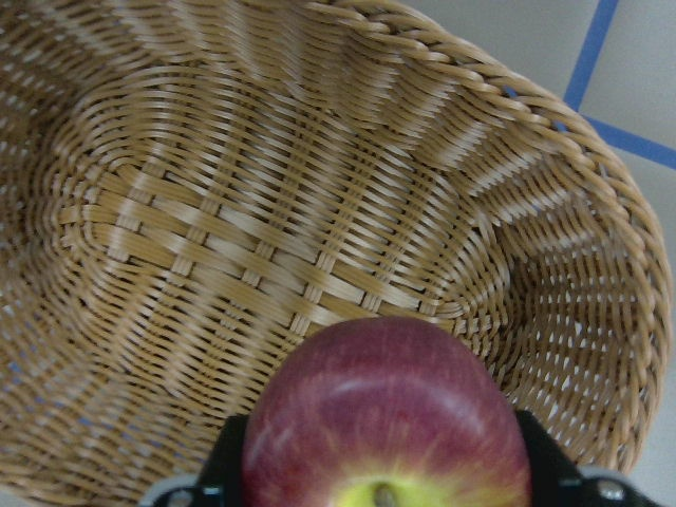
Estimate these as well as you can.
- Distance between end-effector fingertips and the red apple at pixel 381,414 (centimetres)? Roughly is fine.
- ~6 centimetres
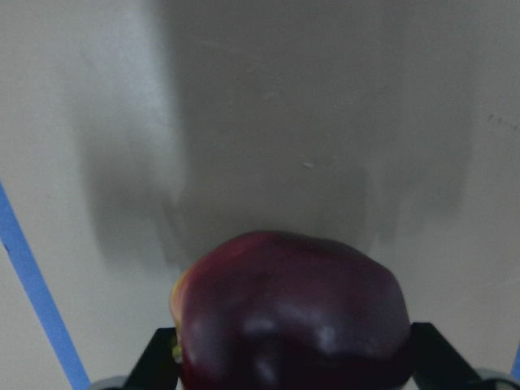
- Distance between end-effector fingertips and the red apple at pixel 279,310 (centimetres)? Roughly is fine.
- ~4 centimetres
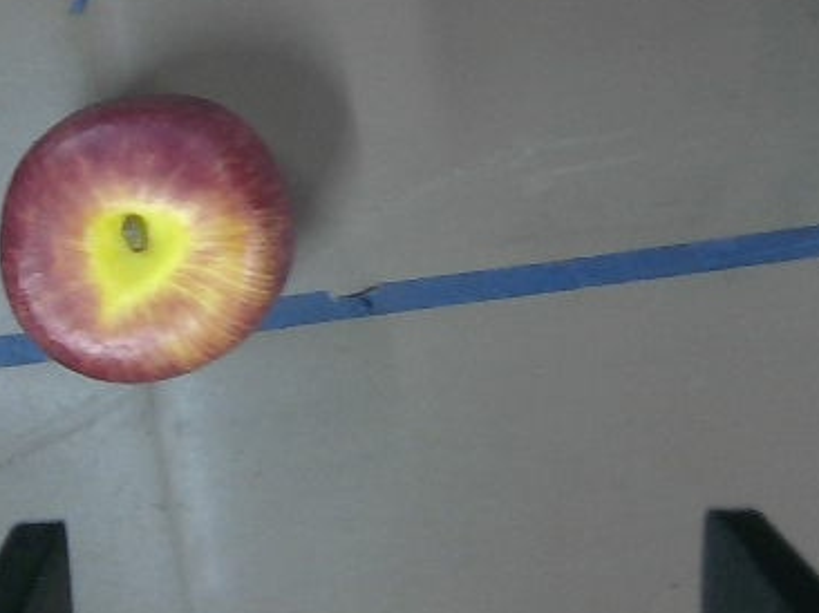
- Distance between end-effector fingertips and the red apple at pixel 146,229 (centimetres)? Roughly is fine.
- ~11 centimetres
